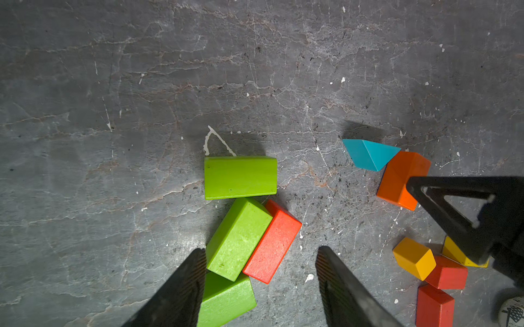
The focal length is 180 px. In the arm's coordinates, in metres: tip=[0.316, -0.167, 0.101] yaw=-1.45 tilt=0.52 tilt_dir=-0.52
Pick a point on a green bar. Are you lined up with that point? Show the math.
Green bar: at (238, 238)
Spot straight below the gripper: (238, 219)
Error right in the image ≈ 0.000 m
Error up in the image ≈ -0.015 m
Image right, in the arm's axes = (cos(yaw), sin(yaw)) = (cos(-1.45), sin(-1.45)) = (0.121, -0.993)
Image up, in the arm's axes = (-sin(yaw), cos(yaw)) = (0.993, 0.121)
Move = error right * image right + error up * image up = 0.000 * (0.121, -0.993) + (-0.015) * (0.993, 0.121) = (-0.015, -0.002) m
New position = tip + move = (0.316, -0.167) + (-0.015, -0.002) = (0.301, -0.169) m
Distance to move = sqrt((-0.015)^2 + (-0.002)^2) = 0.015 m
Lined up (within 0.02 m)? 0.015 < 0.02, so yes
